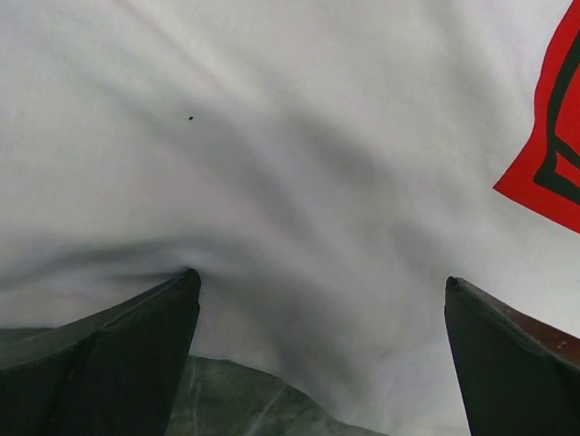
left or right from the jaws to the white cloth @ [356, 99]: right
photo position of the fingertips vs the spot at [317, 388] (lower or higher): higher
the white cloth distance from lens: 6.0 in
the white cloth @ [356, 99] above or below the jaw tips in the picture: above
